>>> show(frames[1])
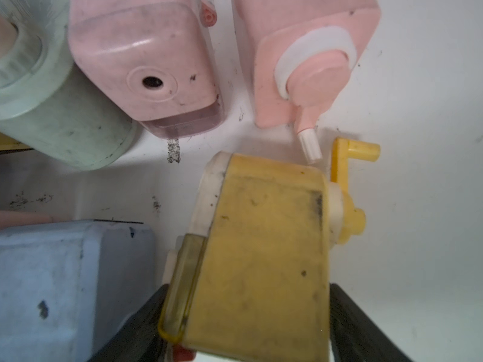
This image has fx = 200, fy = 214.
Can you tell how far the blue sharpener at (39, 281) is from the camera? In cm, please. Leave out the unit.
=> 8.6
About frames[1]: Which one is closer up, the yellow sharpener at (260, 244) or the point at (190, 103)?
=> yellow sharpener at (260, 244)
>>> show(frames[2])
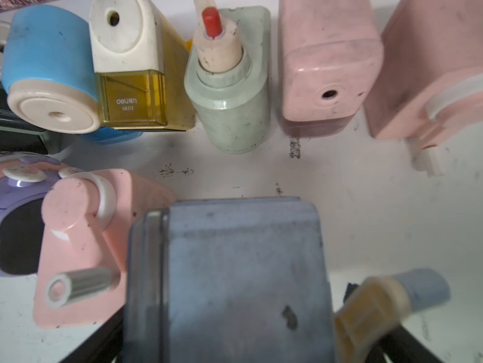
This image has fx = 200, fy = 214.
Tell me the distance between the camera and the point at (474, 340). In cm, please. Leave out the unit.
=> 12.8
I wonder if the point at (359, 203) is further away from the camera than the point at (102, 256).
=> yes
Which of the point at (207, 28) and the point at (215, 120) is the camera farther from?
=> point at (215, 120)
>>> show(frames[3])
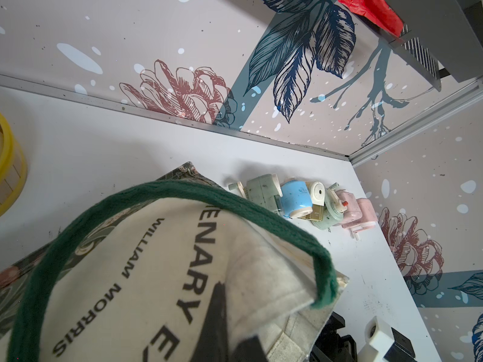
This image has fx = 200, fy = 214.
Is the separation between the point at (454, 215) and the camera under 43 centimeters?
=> no
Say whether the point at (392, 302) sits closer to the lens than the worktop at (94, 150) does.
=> no
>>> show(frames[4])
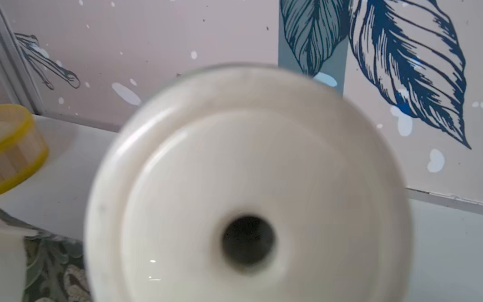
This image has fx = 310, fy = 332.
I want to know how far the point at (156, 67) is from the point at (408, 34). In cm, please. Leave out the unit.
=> 34.6
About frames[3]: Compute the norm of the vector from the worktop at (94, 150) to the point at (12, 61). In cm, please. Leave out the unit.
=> 18.0
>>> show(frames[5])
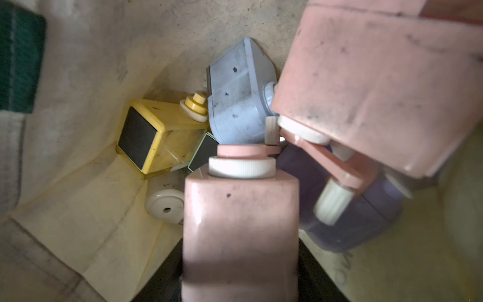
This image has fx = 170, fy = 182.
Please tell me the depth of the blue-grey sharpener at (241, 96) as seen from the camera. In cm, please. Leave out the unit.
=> 14.2
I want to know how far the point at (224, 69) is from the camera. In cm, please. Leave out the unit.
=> 15.9
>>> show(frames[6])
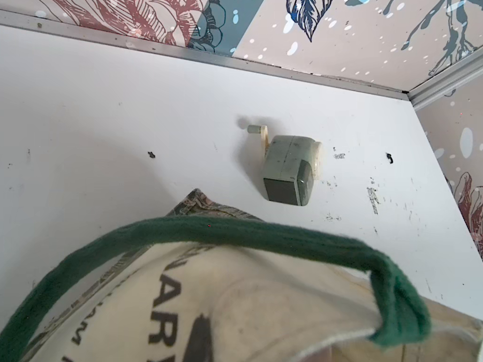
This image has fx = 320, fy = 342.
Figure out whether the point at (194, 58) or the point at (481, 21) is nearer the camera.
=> point at (194, 58)
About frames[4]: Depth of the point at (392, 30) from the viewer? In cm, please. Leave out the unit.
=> 33.6
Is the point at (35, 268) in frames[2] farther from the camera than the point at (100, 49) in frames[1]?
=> yes
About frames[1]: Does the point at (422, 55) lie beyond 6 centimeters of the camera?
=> yes
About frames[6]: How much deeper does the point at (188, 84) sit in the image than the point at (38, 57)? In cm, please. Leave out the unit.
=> 10.8
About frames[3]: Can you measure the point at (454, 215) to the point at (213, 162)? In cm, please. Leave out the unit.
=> 74.1
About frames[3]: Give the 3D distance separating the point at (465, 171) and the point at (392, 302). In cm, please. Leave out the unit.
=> 41.8
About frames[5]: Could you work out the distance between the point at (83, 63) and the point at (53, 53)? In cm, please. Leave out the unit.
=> 1.3
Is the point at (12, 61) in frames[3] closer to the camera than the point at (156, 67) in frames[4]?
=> yes
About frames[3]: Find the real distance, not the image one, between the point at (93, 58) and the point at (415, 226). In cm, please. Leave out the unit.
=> 99.1
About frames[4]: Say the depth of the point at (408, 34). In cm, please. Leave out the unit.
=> 33.2
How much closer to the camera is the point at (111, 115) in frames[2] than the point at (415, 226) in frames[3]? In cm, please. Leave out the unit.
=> 58.6
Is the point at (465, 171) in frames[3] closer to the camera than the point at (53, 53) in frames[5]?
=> no
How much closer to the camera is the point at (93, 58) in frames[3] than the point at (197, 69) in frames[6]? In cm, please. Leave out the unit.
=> 13.7
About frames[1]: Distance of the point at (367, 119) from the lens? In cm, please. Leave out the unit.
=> 14.5
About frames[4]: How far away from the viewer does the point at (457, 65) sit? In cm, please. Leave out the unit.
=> 32.7
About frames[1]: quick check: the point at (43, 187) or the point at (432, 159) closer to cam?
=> point at (432, 159)
